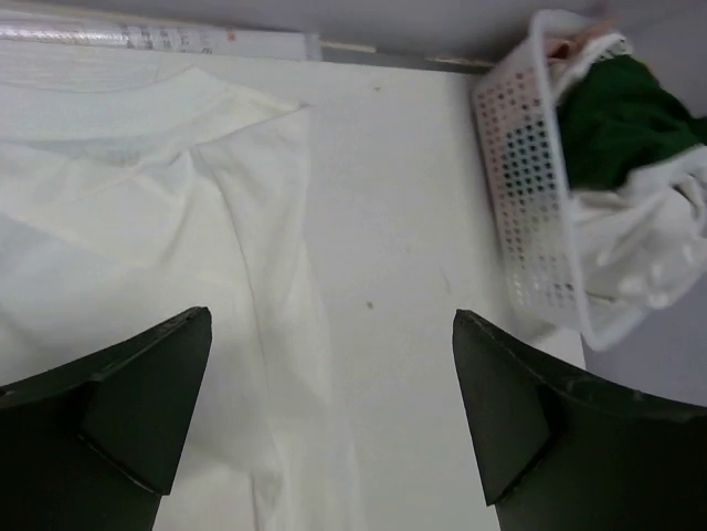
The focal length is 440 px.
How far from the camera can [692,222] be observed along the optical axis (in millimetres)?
422

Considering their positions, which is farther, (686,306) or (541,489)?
(686,306)

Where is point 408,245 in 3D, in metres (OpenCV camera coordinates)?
(0.059, -0.023, 0.405)

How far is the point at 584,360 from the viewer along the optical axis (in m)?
0.662

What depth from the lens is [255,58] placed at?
12.23 inches

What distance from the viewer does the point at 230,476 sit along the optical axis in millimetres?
287

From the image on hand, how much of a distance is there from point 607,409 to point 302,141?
0.303 meters

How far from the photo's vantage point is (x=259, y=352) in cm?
30.3

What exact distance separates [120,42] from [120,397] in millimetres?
245

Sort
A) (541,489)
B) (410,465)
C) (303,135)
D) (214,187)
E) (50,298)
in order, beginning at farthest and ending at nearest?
(410,465) → (303,135) → (214,187) → (50,298) → (541,489)

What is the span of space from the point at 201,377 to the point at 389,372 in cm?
26.1

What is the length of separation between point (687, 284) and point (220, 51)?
0.531m

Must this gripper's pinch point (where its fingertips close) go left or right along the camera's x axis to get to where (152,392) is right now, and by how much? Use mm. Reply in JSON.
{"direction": "left", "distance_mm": 42}

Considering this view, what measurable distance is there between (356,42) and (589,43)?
231 millimetres

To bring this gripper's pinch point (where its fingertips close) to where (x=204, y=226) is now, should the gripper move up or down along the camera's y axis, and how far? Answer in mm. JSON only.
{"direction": "up", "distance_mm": 45}

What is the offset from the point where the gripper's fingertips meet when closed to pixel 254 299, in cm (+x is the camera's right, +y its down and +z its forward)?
(-5.8, 0.4, 15.3)

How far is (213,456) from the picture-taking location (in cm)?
28.0

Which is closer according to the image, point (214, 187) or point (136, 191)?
point (136, 191)

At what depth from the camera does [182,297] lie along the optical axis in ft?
0.891

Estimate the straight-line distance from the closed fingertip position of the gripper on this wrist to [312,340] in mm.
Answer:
187

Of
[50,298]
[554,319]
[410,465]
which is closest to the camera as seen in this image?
[50,298]

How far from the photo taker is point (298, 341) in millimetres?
324

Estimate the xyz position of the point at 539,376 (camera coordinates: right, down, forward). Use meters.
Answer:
(0.039, 0.021, 0.086)

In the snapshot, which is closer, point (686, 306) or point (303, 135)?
point (303, 135)

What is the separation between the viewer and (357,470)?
1.169ft

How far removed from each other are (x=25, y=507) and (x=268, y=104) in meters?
0.293

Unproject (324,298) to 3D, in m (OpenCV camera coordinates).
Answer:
(-0.016, 0.022, 0.341)
